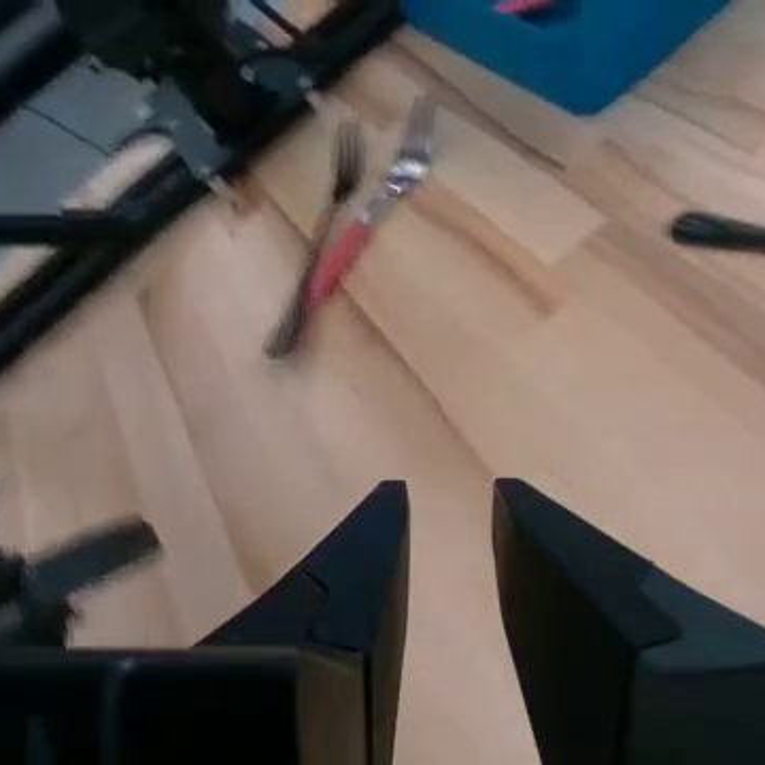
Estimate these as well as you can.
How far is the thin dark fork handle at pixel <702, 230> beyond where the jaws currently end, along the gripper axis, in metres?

About 0.248 metres.

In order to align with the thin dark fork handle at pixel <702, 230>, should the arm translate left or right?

The answer is right.

